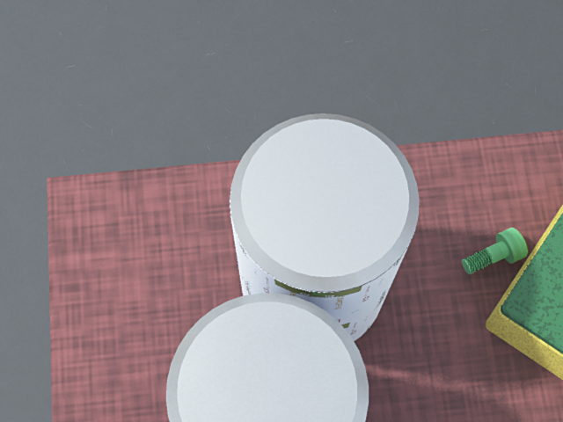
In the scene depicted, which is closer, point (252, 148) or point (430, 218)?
point (252, 148)

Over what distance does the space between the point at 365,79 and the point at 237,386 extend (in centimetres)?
105.8

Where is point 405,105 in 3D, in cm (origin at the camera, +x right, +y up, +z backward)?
(17.2, 14.8, -131.1)

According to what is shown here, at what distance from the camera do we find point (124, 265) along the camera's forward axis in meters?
0.442

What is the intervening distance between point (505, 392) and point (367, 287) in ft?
0.434

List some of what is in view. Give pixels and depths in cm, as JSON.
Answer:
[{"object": "bolt", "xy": [501, 250], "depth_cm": 43.3}]

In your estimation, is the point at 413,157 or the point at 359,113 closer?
the point at 413,157

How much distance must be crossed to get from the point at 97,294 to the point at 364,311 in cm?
13.7

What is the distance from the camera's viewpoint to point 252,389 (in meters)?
0.302

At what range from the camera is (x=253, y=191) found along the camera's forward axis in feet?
1.063

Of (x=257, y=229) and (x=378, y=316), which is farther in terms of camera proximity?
(x=378, y=316)

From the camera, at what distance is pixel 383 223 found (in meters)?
0.320

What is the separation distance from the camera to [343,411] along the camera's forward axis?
300 mm

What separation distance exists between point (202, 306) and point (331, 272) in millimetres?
134

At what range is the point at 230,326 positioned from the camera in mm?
309

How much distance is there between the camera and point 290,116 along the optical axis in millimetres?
1305

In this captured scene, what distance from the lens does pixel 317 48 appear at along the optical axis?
133.9cm

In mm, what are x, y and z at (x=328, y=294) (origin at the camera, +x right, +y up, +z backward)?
(16, -29, -321)
